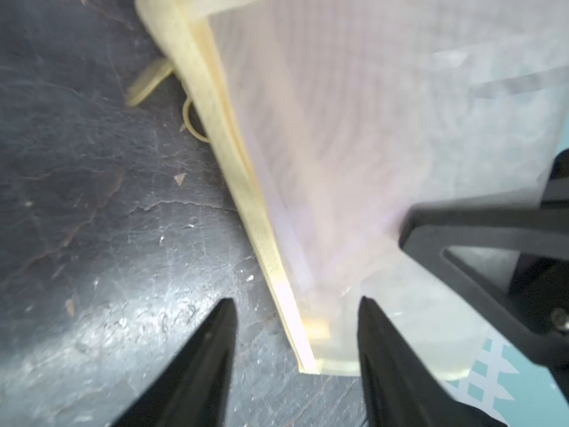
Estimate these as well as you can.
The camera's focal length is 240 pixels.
the spot at <44, 50> camera depth: 9 cm
camera range to the spot at <13, 324>: 9 cm
lens-to-spot at <508, 68> distance: 7 cm
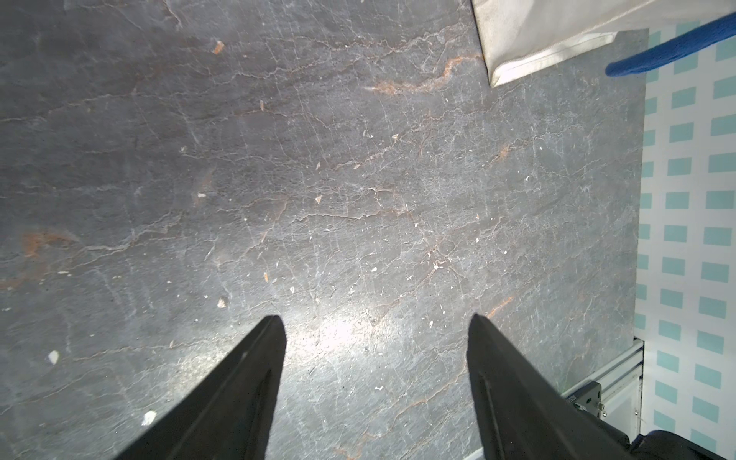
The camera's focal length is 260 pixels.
the spot at <313, 367> camera depth: 21 cm
camera range to the spot at <450, 421>: 28 cm
lens-to-spot at <380, 244> distance: 23 cm
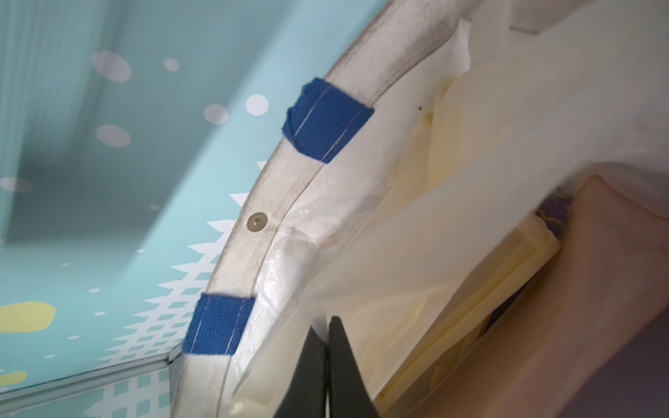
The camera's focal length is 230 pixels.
the spot at <159, 244> camera depth: 33 cm
camera range to the spot at <73, 376>: 57 cm
lens-to-spot at <113, 372> distance: 62 cm
